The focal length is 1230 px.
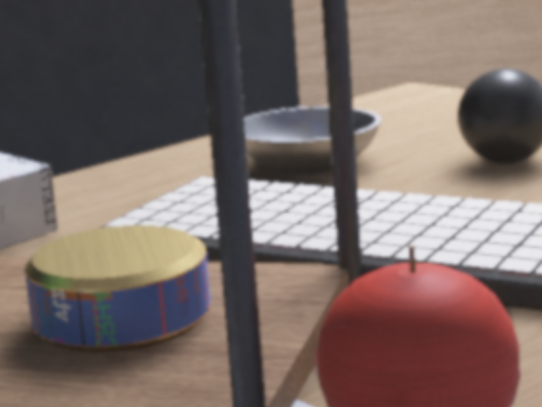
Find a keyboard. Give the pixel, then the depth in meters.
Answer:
[494, 247], 0.661 meters

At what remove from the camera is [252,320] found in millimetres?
449

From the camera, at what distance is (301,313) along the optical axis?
581mm

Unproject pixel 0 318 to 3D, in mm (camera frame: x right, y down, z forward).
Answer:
(-132, 56, 600)

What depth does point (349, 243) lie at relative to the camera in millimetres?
629

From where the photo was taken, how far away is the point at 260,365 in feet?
1.496

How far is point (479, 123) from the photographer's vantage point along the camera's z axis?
2.802ft

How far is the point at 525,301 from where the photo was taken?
618 millimetres

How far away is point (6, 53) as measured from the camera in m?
1.084

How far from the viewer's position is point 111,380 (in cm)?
52.1
